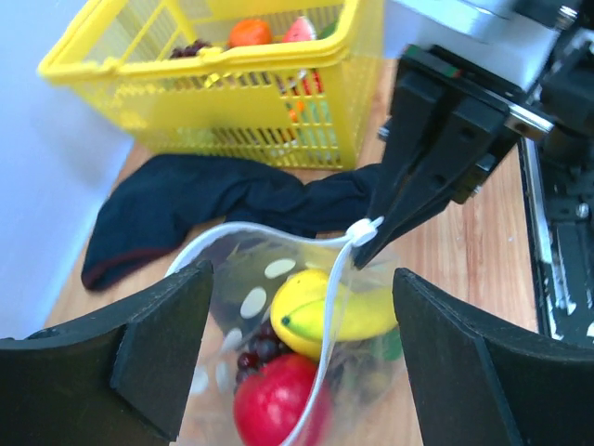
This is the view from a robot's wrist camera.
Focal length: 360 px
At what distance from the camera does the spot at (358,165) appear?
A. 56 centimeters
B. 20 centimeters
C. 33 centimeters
A

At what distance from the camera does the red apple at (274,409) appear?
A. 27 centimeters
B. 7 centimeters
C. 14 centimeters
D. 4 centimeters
A

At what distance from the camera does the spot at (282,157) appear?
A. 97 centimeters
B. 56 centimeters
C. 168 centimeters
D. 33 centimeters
B

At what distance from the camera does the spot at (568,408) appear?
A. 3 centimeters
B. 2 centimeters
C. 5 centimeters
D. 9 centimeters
C

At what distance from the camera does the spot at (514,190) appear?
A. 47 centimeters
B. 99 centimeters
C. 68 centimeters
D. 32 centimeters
A

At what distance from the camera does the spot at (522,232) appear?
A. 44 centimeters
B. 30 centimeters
A

